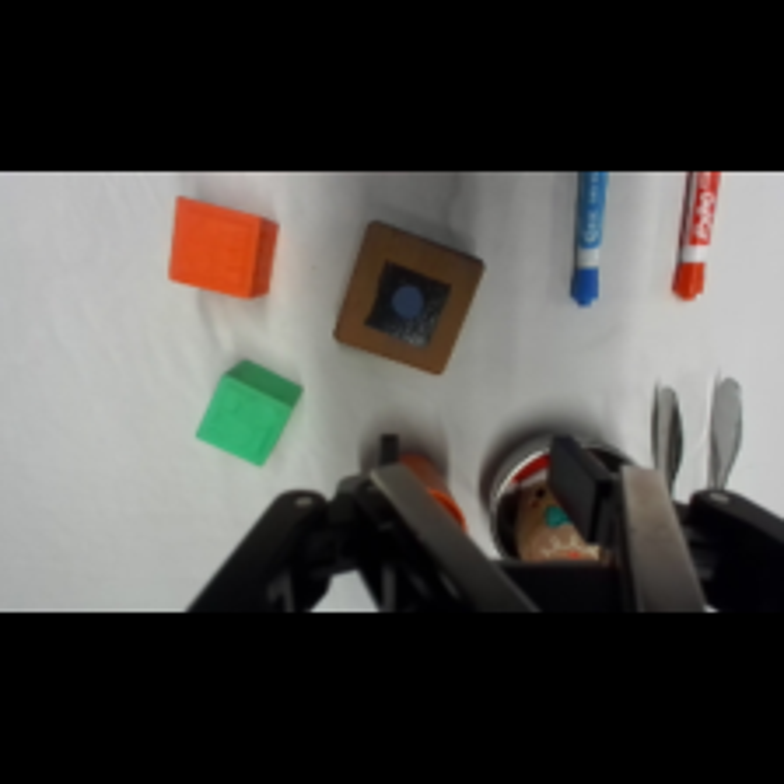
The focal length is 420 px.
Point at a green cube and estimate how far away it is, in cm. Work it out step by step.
Location: (246, 411)
Endpoints: (213, 393), (282, 428)
Size in pixels = sqrt((282 - 213)**2 + (428 - 393)**2) = 77 px
Actual size ~ 5.7 cm
Distance from the camera = focal length * actual size / size in pixels = 420 * 5.7 / 77 = 31.1 cm
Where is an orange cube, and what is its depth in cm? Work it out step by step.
Location: (222, 246)
Endpoints: (212, 288), (230, 210)
Size in pixels = sqrt((230 - 212)**2 + (288 - 210)**2) = 80 px
Actual size ~ 5.4 cm
Distance from the camera = focal length * actual size / size in pixels = 420 * 5.4 / 80 = 28.4 cm
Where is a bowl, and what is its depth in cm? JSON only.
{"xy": [526, 470], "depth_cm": 35.6}
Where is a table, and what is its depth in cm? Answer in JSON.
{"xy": [106, 456], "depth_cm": 38.4}
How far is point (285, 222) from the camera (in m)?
0.332
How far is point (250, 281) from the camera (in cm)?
29.6
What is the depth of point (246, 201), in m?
0.328
